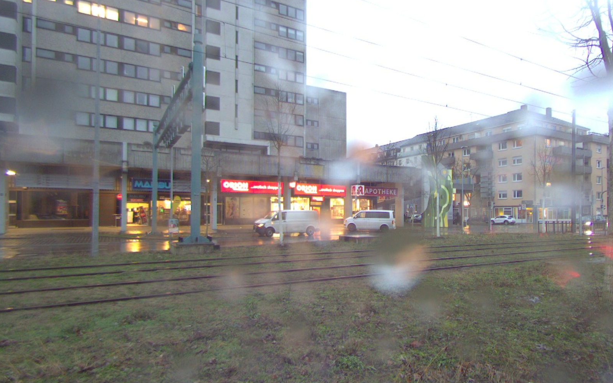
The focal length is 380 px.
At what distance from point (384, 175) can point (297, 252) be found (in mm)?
30916

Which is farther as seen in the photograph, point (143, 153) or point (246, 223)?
point (246, 223)

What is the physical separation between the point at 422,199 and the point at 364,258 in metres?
35.7

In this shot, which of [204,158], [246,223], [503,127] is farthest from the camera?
[503,127]

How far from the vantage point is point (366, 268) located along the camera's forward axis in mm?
8785

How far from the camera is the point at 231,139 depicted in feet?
133

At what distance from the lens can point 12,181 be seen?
28691 millimetres

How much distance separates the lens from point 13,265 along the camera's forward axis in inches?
381

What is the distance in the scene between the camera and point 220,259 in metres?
10.9

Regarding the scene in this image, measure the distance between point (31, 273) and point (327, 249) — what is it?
8.09 metres

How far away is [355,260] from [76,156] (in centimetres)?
2617

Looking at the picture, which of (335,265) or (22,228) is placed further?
(22,228)

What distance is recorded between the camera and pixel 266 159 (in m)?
35.3

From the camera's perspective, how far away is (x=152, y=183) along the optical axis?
27.2 m

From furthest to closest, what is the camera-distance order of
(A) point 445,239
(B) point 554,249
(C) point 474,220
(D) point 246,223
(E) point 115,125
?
(C) point 474,220 > (E) point 115,125 > (D) point 246,223 > (A) point 445,239 > (B) point 554,249

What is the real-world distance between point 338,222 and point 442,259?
31799mm

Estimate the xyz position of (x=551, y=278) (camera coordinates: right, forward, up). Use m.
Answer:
(5.07, 7.44, -1.71)

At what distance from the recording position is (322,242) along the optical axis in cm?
1641

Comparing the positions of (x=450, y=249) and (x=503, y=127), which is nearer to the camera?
(x=450, y=249)

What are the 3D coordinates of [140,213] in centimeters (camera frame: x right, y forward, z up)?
(-1587, 3771, -207)

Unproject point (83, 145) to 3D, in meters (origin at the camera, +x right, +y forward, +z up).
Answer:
(-16.19, 29.18, 3.22)

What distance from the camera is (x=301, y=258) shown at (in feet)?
35.1

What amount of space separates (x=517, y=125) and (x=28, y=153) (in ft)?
220
